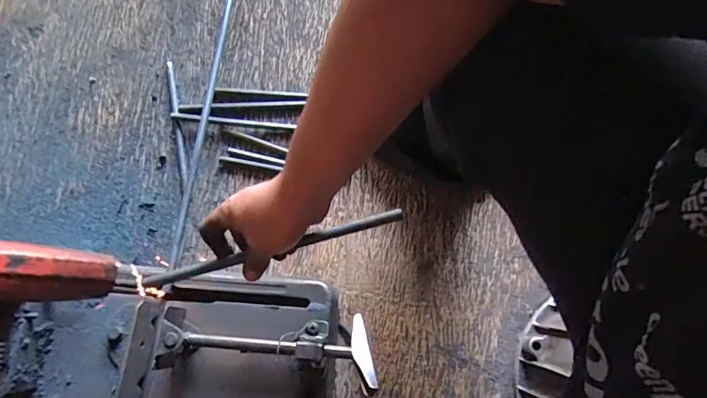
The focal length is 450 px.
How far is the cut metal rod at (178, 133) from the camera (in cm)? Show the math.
Edge pixels: (169, 60), (185, 184)
True size ≈ 21.9 cm
Size in pixels = √((185 - 169)² + (184 - 60)²) = 125 px
Distance from the camera = focal length × true size / size in pixels = 450 × 21.9 / 125 = 78.8 cm
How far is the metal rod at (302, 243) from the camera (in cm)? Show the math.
Edge pixels: (141, 285), (404, 214)
True size ≈ 27.0 cm
Size in pixels = √((404 - 141)² + (285 - 214)²) = 272 px
Distance from the camera = focal length × true size / size in pixels = 450 × 27.0 / 272 = 44.7 cm
